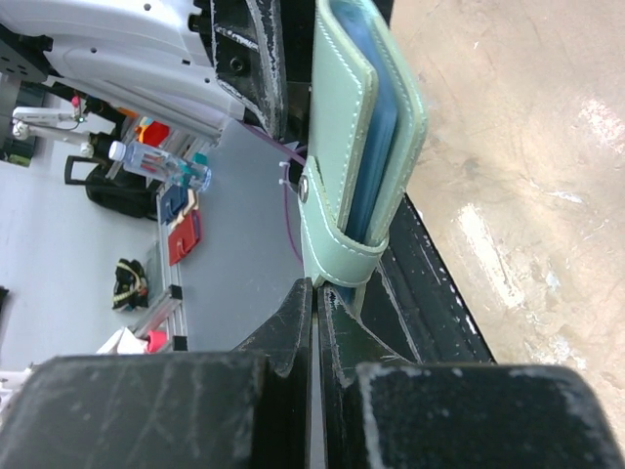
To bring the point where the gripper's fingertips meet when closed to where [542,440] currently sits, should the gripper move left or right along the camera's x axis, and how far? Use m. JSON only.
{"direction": "right", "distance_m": 0.019}

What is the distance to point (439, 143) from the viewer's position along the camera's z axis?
40.5 cm

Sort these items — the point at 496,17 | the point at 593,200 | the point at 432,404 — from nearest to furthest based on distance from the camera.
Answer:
the point at 432,404 → the point at 593,200 → the point at 496,17

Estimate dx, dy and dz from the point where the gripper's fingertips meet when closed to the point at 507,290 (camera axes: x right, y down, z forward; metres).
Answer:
(0.162, 0.025, 0.178)

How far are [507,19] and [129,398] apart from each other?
460mm

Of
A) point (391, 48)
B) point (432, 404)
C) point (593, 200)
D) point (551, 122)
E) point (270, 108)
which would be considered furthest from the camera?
point (551, 122)

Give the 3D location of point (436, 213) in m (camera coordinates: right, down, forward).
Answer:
(0.118, -0.028, 0.392)

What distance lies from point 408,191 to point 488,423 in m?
0.407

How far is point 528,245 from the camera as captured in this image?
0.321 meters

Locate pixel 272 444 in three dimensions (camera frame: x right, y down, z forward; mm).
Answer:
(-6, 25, 47)

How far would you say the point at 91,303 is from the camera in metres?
2.422

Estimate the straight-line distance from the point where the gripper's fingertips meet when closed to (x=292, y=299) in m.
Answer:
0.032

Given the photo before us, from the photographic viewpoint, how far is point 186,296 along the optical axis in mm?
758

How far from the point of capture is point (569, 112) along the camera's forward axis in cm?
31.7

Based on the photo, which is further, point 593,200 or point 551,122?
point 551,122

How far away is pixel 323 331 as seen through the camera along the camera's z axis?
9.3cm

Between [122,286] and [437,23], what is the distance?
259.7 centimetres

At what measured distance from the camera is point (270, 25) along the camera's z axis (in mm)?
133

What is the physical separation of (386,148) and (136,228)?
3129 mm

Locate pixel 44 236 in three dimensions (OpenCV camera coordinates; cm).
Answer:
(-175.6, -2.2, 241.6)

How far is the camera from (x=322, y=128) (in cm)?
11.4

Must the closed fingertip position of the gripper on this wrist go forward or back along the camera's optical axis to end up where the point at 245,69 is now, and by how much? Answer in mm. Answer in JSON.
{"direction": "forward", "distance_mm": 28}

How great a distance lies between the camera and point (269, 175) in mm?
623

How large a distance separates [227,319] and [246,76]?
51.4cm

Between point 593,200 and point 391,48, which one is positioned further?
point 593,200

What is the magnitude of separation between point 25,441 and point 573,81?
40.3cm
